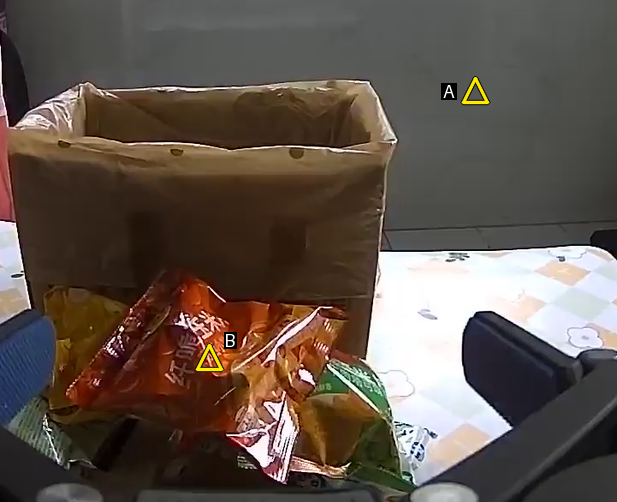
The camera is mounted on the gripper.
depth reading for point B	35.7 centimetres
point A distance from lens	178.7 centimetres
